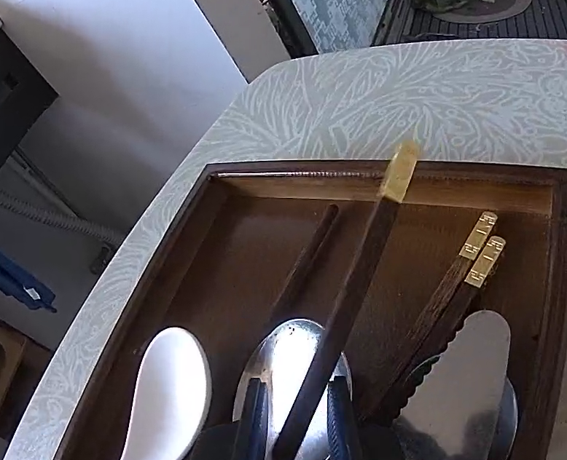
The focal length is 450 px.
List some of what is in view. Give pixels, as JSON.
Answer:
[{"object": "dark chopstick", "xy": [370, 255]}]

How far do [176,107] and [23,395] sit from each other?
2.717 feet

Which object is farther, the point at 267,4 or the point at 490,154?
the point at 267,4

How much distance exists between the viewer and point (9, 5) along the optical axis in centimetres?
57.8

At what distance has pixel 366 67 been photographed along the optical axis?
28.1 centimetres

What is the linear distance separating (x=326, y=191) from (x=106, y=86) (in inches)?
25.20

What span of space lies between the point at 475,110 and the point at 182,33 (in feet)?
1.53

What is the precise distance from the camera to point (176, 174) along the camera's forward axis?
30.0 centimetres

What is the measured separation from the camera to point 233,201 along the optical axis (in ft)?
0.75

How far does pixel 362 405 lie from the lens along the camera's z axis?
0.13 metres

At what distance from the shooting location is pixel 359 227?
186mm

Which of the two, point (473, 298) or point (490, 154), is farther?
point (490, 154)

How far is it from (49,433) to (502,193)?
25.4 centimetres

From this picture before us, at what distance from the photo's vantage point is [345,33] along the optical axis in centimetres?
98.8

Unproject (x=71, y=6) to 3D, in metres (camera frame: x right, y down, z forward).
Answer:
(-0.319, -0.345, 0.560)

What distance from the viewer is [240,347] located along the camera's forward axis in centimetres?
17.7

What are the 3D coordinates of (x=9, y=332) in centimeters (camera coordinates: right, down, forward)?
(-69.7, 24.1, 95.6)

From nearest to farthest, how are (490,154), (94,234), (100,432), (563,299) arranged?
(563,299) → (100,432) → (490,154) → (94,234)
